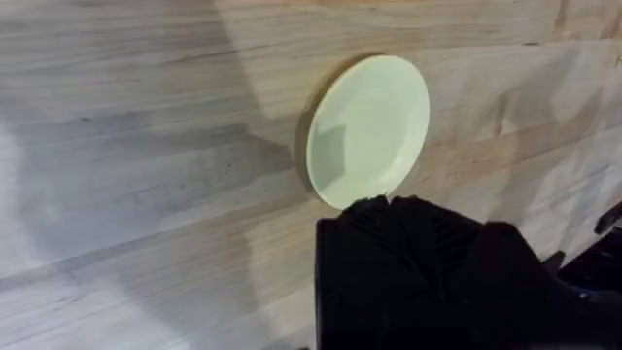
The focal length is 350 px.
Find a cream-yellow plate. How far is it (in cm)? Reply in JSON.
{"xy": [367, 130], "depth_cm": 25.7}
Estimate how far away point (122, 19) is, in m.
0.152
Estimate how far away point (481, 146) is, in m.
0.362
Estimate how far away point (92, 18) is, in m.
0.146
